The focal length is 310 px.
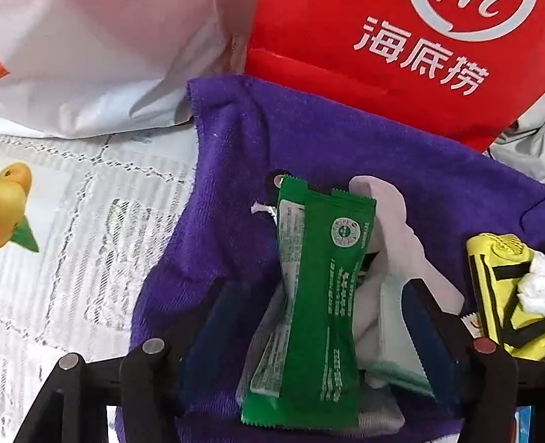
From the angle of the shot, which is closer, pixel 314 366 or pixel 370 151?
pixel 314 366

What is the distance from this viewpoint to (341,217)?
0.159m

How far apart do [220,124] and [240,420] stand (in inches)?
6.10

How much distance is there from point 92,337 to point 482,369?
0.177 meters

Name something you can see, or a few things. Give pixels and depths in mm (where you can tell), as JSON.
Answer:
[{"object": "purple towel", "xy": [243, 176], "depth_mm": 178}, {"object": "small orange-printed packet", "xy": [474, 321]}, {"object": "green sachet", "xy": [319, 308], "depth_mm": 140}]

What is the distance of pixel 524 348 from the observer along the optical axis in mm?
141

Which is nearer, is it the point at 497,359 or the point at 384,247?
the point at 497,359

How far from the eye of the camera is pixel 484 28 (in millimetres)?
129

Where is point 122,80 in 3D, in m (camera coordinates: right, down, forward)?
(-0.086, -0.075, 0.146)

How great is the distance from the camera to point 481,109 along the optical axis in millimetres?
187

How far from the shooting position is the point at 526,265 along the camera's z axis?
0.567ft

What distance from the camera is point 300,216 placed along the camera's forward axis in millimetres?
155

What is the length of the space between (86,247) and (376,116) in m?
0.209

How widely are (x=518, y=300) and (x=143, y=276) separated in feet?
0.795

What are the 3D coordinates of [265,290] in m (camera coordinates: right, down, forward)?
(-0.004, 0.036, 0.164)

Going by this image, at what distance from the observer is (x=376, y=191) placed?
0.571 ft

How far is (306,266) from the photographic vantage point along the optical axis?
0.478 feet

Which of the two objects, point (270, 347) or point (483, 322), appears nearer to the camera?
point (270, 347)
